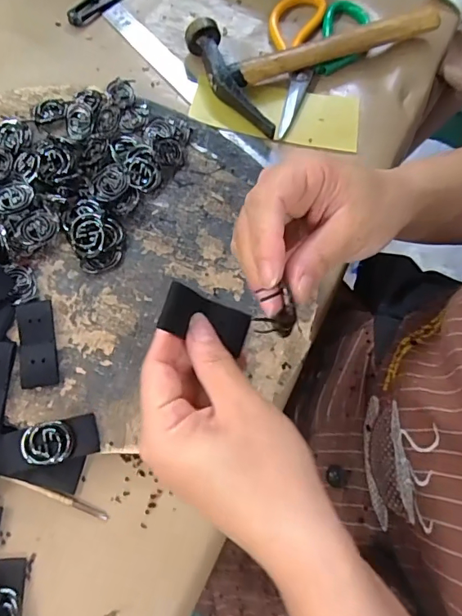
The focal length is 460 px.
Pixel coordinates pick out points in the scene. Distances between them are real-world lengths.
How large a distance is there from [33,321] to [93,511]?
0.133 m

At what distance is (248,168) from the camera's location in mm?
392

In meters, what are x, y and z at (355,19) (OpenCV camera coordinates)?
(0.132, -0.315, 0.501)

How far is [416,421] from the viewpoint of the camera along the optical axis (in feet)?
0.906

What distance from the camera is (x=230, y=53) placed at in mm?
480

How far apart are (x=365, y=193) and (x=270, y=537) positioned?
16.9cm

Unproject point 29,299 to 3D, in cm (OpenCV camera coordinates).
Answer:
(-15.0, -0.6, 32.5)

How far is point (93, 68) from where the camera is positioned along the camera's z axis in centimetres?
43.6

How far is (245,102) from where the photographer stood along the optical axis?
414 mm

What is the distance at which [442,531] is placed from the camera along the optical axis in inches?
9.80

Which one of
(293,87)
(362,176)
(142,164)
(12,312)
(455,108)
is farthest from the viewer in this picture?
(455,108)

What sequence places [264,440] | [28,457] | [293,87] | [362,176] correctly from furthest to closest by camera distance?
[293,87]
[28,457]
[362,176]
[264,440]

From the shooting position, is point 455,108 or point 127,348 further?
point 455,108

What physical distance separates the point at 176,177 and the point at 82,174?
0.254ft

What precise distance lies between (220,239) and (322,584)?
0.240 meters

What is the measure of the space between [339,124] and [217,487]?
359 mm

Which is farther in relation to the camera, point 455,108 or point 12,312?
point 455,108

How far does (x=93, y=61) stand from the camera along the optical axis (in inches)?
17.23

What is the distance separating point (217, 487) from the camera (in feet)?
0.653

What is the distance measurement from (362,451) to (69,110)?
0.360 m

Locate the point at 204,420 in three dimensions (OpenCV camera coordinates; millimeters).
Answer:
(-14, 52, 218)

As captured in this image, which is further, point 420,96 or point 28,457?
point 420,96

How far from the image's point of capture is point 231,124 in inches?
16.77
